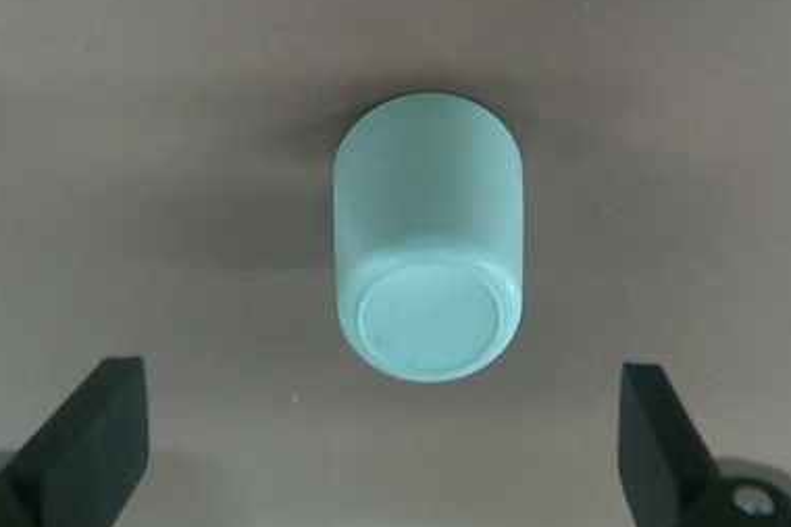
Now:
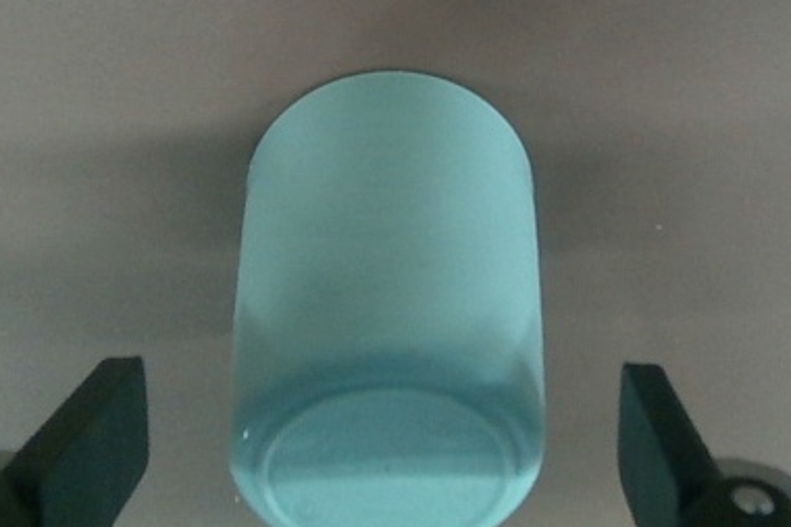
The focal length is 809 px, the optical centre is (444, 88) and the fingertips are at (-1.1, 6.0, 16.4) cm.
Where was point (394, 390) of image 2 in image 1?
[438, 264]
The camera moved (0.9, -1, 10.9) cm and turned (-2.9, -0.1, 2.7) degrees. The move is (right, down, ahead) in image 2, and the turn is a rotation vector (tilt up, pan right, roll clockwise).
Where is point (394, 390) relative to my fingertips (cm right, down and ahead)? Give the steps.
Same point in image 1: (438, 264)
Lens distortion: small
With the camera's turn undone = (438, 264) rotated by (2.9, 0.1, -2.7) degrees = (447, 222)
Disparity in y = 222 - 390 = -168 px
Pixels from centre = 222 - 88 = 134 px
Depth = (focal length * move down - pixels from centre * move ahead) / disparity = (809 * (-1) - 134 * 10.9) / (-168) = (-809 - 1460.6) / (-168) = -2269.6 / (-168) = 13.5 cm
Right of the camera = (x - centre x) * depth / focal length = (394 - 444) * 13.5 / 809 = -0.8 cm
Down from the camera = (y - centre y) * depth / focal length = (390 - 88) * 13.5 / 809 = 5.0 cm
From the fingertips = (right, down, depth) - fingertips = (-0.8, 5.0, 13.5) - (-1.1, 6.0, 16.4) = (0.3, -1.0, -2.9) cm
Between the fingers? maybe
